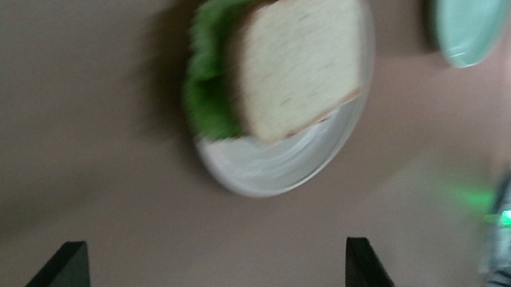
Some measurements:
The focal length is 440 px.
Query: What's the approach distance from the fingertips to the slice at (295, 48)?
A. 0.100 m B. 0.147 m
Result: B
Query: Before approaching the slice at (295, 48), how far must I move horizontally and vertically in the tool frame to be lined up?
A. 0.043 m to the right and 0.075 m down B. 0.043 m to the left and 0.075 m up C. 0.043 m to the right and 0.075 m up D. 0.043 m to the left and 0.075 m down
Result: C
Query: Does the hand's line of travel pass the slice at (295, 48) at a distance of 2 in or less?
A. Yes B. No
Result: B
